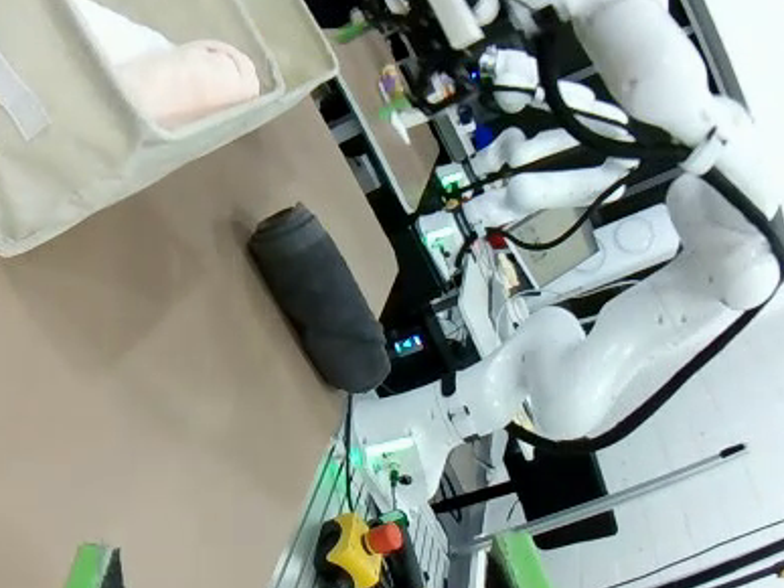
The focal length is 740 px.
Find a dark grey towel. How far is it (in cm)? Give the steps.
Position in the image: (317, 295)
Edges: (271, 216), (372, 388)
Size in pixels = sqrt((372 - 271)**2 + (388 - 216)**2) = 199 px
Physical size ~ 20.7 cm
Distance = focal length * physical size / size in pixels = 740 * 20.7 / 199 = 77.0 cm
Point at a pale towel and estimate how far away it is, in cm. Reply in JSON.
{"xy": [179, 67], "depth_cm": 48.1}
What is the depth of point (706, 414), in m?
3.35
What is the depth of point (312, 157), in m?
1.05
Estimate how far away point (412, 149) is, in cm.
245.0
